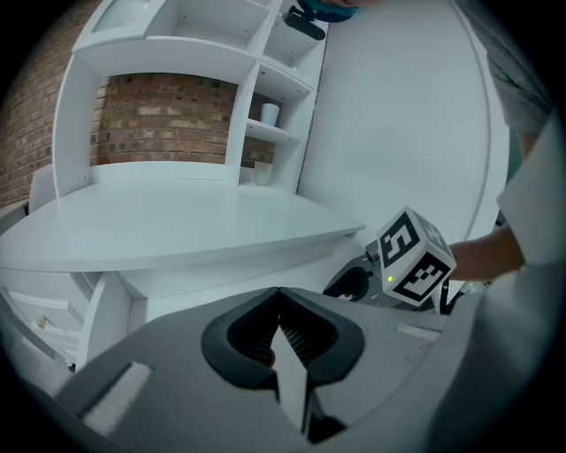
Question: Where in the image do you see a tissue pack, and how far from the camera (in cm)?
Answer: No tissue pack in this image.

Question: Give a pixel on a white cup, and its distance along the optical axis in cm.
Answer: (270,113), 49.1 cm

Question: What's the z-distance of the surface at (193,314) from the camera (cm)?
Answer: 6.0

